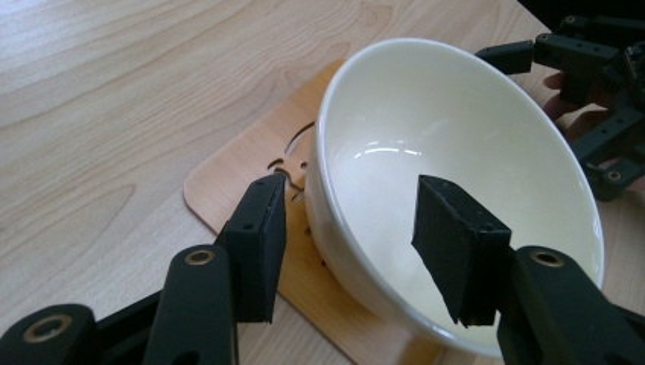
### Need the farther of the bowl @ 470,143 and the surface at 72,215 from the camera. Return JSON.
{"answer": "bowl @ 470,143"}

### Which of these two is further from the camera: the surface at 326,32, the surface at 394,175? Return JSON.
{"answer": "surface at 326,32"}

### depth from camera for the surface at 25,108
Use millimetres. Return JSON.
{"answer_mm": 139}

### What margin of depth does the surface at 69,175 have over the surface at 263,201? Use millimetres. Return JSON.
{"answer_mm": 48}

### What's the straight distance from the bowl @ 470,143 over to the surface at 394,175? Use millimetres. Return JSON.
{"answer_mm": 44}

